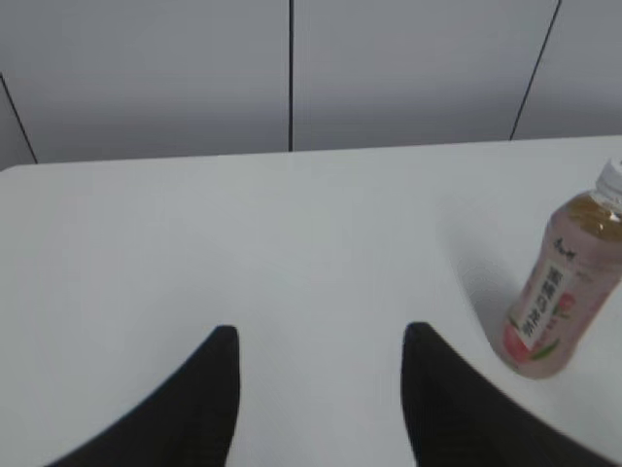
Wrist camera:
depth at the cap (inches)	12.1
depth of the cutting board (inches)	Can't see any cutting board.
viewer distance to the spot at pixel (431, 286) (inches)	18.3
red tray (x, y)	Not found.
